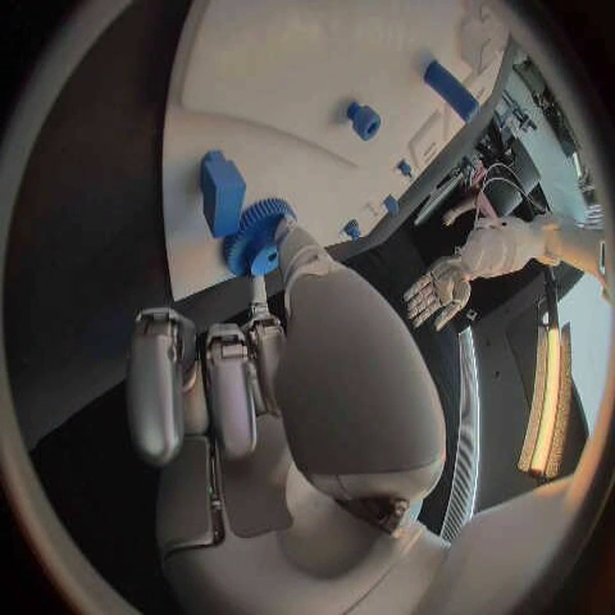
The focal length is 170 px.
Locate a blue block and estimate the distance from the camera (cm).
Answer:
(221, 188), 5.4 cm

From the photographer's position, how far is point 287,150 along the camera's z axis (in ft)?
0.278

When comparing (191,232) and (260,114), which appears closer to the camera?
(260,114)

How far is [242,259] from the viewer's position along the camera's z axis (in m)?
0.123

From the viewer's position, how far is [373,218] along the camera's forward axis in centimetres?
31.4

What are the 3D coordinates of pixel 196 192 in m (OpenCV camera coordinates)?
(-0.055, -0.048, 0.072)

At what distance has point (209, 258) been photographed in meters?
0.119

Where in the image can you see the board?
[308,78]

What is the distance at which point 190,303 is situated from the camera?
0.148 meters

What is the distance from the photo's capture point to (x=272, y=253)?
4.90 inches

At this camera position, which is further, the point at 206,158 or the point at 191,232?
the point at 191,232

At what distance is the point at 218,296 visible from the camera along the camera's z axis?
0.177 metres

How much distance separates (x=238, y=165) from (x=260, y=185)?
2.1 centimetres

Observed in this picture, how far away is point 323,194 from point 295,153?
0.063 m

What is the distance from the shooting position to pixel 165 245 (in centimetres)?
8.4

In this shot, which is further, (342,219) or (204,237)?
(342,219)

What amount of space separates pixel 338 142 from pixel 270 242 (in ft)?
0.234

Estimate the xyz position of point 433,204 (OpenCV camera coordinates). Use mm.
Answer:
(1143, -728, 1172)
